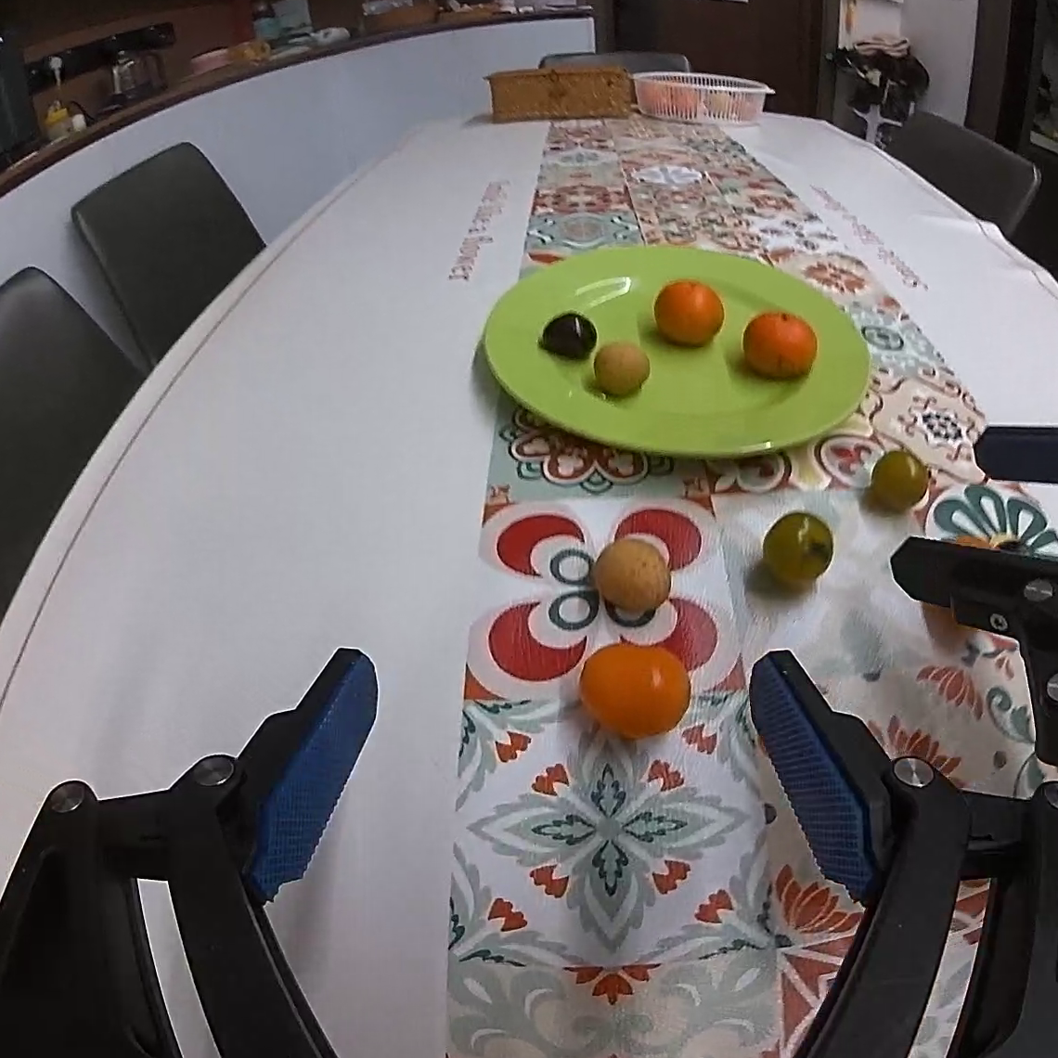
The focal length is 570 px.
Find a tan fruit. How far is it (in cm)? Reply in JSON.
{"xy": [632, 574], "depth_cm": 19.5}
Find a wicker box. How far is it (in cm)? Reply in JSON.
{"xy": [560, 92], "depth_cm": 82.2}
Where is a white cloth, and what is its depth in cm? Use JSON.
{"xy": [273, 451], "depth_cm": 28.5}
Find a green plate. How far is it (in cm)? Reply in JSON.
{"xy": [717, 423], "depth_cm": 25.4}
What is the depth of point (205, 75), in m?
1.017
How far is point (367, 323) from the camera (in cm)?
36.9
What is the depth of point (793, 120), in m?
0.914
